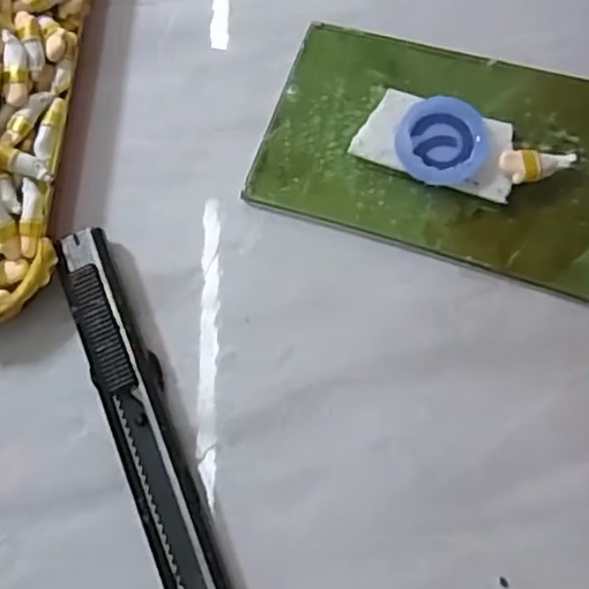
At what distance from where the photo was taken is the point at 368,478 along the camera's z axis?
192mm

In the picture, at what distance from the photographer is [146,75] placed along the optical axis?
21.3 cm

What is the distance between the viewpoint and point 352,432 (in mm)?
195

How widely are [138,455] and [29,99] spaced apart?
10.6cm

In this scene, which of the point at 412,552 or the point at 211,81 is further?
the point at 211,81

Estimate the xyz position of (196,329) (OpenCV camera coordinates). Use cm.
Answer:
(-2.8, 0.9, 20.0)

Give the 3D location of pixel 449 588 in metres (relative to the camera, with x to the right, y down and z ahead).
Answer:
(0.040, 0.073, 0.188)

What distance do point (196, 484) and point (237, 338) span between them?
0.039 m

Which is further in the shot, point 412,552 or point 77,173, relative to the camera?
point 77,173

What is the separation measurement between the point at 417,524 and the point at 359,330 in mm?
52

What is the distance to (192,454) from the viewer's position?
7.61 inches

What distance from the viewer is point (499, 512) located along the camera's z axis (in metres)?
0.190

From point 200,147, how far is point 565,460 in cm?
13.7

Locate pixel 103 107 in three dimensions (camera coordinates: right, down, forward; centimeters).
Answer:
(-6.1, -6.0, 21.1)

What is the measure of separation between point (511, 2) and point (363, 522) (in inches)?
6.56

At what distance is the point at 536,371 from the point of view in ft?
0.647

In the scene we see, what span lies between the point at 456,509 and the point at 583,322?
0.063 meters

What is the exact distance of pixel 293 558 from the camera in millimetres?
190

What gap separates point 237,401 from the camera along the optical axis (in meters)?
0.196

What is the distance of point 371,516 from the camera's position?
19.0cm
